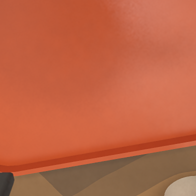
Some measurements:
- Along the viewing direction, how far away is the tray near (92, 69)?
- Approximately 7.4 inches.
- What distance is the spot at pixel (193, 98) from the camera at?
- Approximately 8.1 inches.
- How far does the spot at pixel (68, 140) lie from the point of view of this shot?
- Approximately 8.8 inches.
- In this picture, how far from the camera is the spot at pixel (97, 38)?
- Approximately 6.9 inches.
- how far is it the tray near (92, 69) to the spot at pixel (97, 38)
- Approximately 1.0 inches.
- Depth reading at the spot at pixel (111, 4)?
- Approximately 6.5 inches.
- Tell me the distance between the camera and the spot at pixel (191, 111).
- Approximately 8.3 inches.
